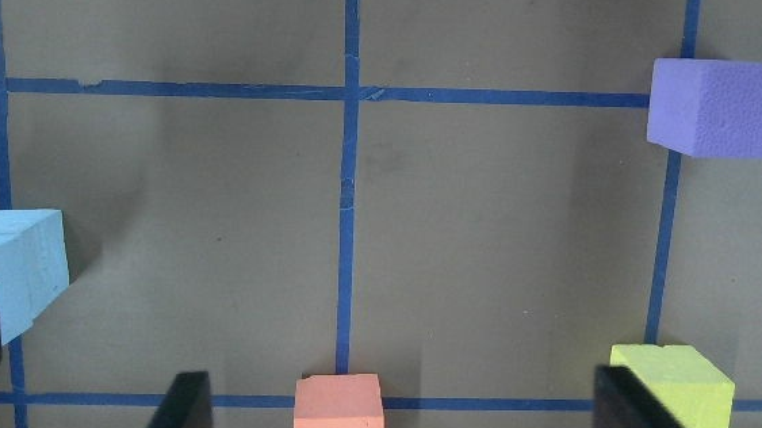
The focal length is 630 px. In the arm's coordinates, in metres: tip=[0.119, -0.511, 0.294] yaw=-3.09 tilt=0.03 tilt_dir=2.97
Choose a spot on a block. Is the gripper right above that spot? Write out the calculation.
Block: at (339, 407)
Spot straight below the gripper: (359, 187)
Gap right in the picture: about -0.019 m
Gap up in the picture: about -0.149 m
Picture right, in the arm's axes = (cos(yaw), sin(yaw)) = (cos(-3.09), sin(-3.09)) = (-0.999, -0.052)
Picture up, in the arm's axes = (-sin(yaw), cos(yaw)) = (0.052, -0.999)
Move = gap right * picture right + gap up * picture up = -0.019 * (-0.999, -0.052) + (-0.149) * (0.052, -0.999) = (0.011, 0.150) m
Target = tip + move = (0.119, -0.511) + (0.011, 0.150) = (0.130, -0.361) m
Distance to move = sqrt(0.011^2 + 0.150^2) = 0.150 m
Lined up (within 0.02 m)? 0.150 >= 0.02, so no
